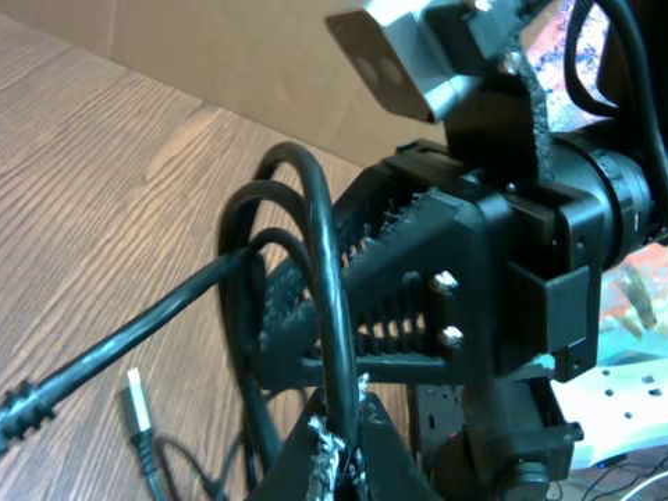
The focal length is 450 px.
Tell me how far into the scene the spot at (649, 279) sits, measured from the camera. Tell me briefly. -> The camera is separated from the spot at (649, 279) by 0.941 meters.
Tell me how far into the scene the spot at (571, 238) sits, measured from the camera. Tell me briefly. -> The camera is separated from the spot at (571, 238) by 0.124 meters.
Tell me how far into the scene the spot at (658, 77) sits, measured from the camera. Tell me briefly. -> The camera is separated from the spot at (658, 77) by 0.150 meters.
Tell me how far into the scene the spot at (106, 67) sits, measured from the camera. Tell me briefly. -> The camera is separated from the spot at (106, 67) by 0.724 meters.
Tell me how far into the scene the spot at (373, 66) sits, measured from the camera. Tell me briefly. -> The camera is separated from the spot at (373, 66) by 0.140 meters.
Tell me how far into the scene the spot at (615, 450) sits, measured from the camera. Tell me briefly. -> The camera is separated from the spot at (615, 450) by 0.307 meters.
